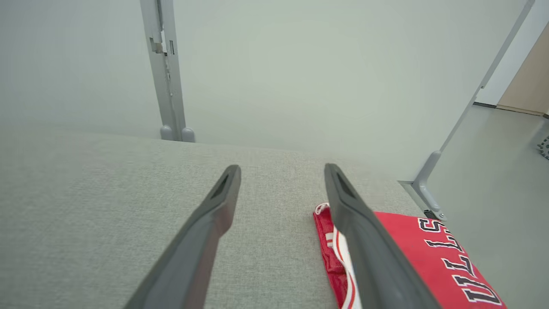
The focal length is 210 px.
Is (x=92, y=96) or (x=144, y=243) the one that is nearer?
(x=144, y=243)

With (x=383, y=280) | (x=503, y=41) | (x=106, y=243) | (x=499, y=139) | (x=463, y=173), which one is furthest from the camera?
(x=499, y=139)

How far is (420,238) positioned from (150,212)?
33.5 centimetres

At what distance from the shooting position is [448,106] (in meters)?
0.705

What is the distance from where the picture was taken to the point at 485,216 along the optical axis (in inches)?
35.05

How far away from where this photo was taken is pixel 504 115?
231.6 cm

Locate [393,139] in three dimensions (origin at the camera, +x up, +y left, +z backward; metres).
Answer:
(0.052, -0.437, -0.765)

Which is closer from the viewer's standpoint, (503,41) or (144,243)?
(144,243)

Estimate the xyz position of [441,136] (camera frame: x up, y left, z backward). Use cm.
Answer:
(6.3, -62.5, -77.1)

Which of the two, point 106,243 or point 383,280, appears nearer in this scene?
point 383,280

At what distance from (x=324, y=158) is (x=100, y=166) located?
0.382 metres

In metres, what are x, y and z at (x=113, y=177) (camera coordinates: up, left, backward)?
(-0.034, 0.227, -0.295)

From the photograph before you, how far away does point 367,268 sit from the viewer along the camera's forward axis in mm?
63

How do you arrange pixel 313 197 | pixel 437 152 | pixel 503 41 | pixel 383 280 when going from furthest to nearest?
pixel 437 152 → pixel 503 41 → pixel 313 197 → pixel 383 280

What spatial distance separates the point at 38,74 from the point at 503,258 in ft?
5.437

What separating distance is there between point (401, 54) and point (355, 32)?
0.522ft

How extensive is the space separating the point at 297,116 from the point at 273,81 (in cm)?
13.9

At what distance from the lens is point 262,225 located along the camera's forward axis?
26.2cm

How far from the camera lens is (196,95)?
0.646 meters

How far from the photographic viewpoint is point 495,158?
1.390 metres

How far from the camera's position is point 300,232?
26.3 centimetres

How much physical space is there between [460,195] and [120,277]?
51.33 inches

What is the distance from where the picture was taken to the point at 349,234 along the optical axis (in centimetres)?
7.8
